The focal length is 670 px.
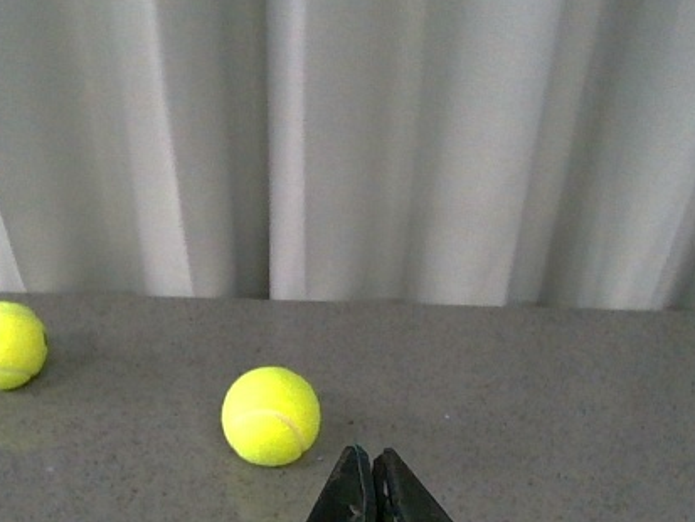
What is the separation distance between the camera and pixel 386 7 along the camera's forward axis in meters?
0.556

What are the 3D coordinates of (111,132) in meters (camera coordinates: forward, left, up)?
(0.604, 0.214, 0.116)

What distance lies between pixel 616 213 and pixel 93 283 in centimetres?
52.3

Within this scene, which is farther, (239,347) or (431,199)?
(431,199)

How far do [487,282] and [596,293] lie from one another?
4.80 inches

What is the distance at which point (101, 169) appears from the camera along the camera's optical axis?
0.627m

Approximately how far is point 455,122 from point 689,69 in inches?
7.40

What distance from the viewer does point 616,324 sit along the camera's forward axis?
65.8 centimetres

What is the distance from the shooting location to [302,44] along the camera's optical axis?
53.4cm

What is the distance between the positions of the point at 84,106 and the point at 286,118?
187 millimetres

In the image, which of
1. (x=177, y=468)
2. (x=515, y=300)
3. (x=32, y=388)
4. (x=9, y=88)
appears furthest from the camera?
(x=515, y=300)

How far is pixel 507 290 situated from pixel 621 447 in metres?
0.214

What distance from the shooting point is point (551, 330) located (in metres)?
0.642

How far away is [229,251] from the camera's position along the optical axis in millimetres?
656

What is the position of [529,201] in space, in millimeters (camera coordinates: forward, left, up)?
(644, -168, 55)

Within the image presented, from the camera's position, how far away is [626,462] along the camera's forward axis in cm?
48.8

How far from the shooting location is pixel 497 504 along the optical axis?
0.443 metres

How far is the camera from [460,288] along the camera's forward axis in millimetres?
675

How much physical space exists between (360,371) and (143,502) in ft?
0.705

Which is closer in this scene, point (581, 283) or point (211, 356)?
point (211, 356)

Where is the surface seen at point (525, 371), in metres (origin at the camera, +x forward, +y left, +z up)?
(0.581, -0.153, -0.095)

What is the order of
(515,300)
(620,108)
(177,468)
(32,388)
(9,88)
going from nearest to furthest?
(177,468), (32,388), (9,88), (620,108), (515,300)
